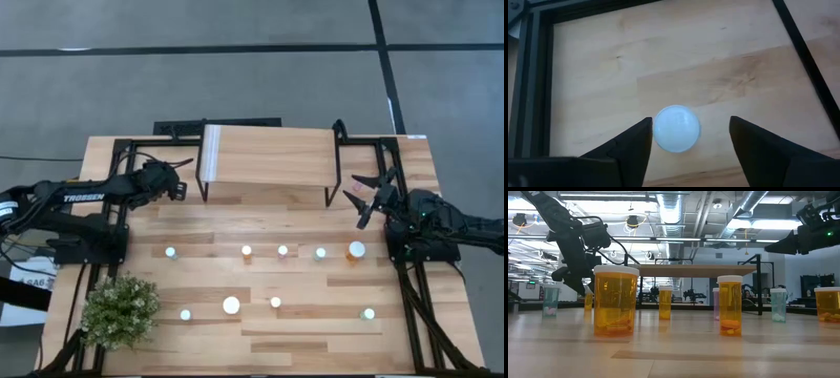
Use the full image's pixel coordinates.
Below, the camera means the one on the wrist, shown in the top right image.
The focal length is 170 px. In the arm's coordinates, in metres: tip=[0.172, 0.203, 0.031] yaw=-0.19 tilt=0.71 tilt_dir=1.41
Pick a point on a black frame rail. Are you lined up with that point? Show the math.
Black frame rail: at (538, 78)
Where the gripper would land if lowered straight down: (691, 124)
Error right in the picture ≈ -0.148 m
Error up in the picture ≈ 0.054 m
Picture right, in the arm's axes = (cos(yaw), sin(yaw)) = (cos(-0.19), sin(-0.19)) = (0.982, -0.189)
Picture up, in the arm's axes = (-sin(yaw), cos(yaw)) = (0.189, 0.982)
Move = error right * picture right + error up * picture up = -0.148 * (0.982, -0.189) + 0.054 * (0.189, 0.982) = (-0.135, 0.081) m
New position = tip + move = (0.172, 0.203) + (-0.135, 0.081) = (0.037, 0.284) m
Distance to move = sqrt((-0.135)^2 + 0.081^2) = 0.157 m
Lined up (within 0.02 m)? 0.157 >= 0.02, so no
